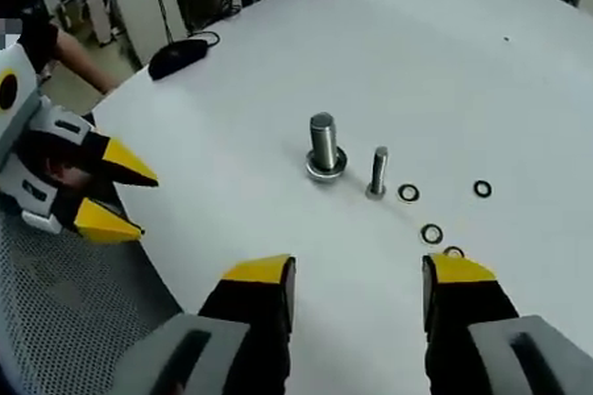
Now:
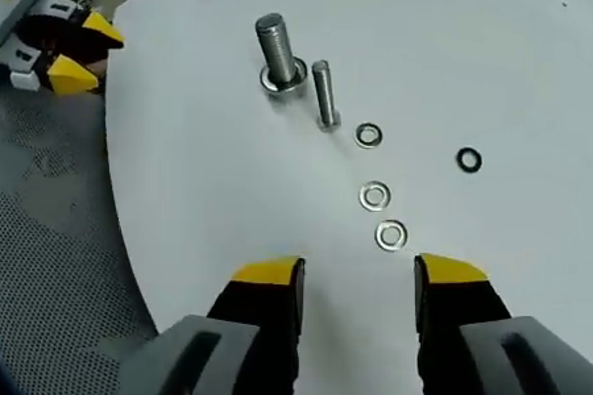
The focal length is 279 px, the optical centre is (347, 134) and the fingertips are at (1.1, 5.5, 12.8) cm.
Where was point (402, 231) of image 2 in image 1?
[460, 253]
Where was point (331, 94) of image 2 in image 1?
[384, 172]
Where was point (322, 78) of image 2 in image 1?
[382, 161]
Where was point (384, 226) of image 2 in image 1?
[447, 254]
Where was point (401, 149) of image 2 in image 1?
[434, 196]
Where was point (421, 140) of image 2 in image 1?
[444, 185]
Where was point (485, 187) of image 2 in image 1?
[499, 207]
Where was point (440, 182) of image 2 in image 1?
[469, 210]
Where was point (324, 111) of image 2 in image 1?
[376, 185]
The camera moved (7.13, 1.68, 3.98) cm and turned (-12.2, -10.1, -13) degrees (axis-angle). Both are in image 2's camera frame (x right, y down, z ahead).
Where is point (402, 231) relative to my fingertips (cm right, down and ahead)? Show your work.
Same point in image 1: (460, 253)
Lens distortion: too large to triangulate
Depth ≈ 15.7 cm
Right of the camera ≈ 3.3 cm
Down from the camera ≈ 5.8 cm
From the fingertips = (right, down, depth) − fingertips = (3.3, 5.8, 15.7) − (1.1, 5.5, 12.8) = (2.2, 0.3, 2.9) cm
If I closed now, would that point be between the fingertips? no
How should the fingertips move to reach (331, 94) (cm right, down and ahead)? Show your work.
Same point in image 1: (384, 172)
Lens distortion: small
Corrected for the turn = (384, 172) rotated by (12.2, 10.1, 13) degrees = (432, 126)
Parallax in x = 432 − 331 = 101 px
Pixels from centre = 432 − 347 = 85 px
Depth = (focal length × move right − pixels from centre × move ahead) ÷ parallax = (279 × 7.13 − 85 × 3.98) ÷ 101 = (1989.27 − 338.3) ÷ 101 = 1650.97 ÷ 101 = 16.3 cm
Right of the camera = (x − centre x) × depth ÷ focal length = (331 − 347) × 16.3 ÷ 279 = -0.9 cm
Down from the camera = (y − centre y) × depth ÷ focal length = (94 − 134) × 16.3 ÷ 279 = -2.3 cm
From the fingertips = (right, down, depth) − fingertips = (-0.9, -2.3, 16.3) − (1.1, 5.5, 12.8) = (-2.0, -7.8, 3.5) cm
If I closed now, would that point be between the fingertips? no
